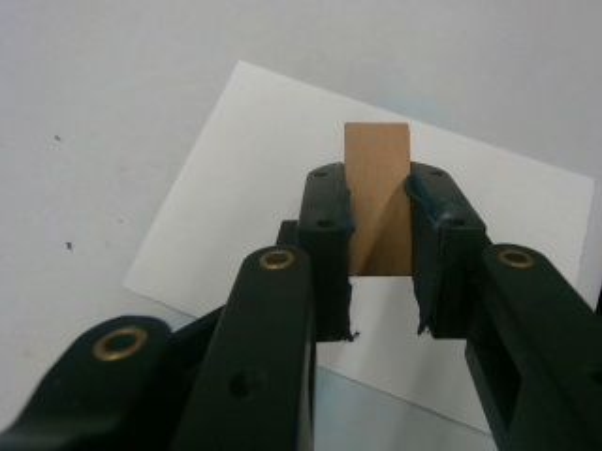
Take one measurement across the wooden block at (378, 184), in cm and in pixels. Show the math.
True span ≈ 3.9 cm
Endpoints: (378, 123), (378, 275)
Span in pixels = 275 - 123 = 152 px
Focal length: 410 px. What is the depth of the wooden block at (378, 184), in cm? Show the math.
Depth = focal length * true span / span in pixels = 410 * 3.9 / 152 = 10.5 cm
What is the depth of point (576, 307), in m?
0.07
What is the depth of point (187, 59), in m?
0.17
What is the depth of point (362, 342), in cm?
13.8
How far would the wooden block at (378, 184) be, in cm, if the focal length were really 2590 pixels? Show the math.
Depth = focal length * true span / span in pixels = 2590 * 3.9 / 152 = 66.5 cm
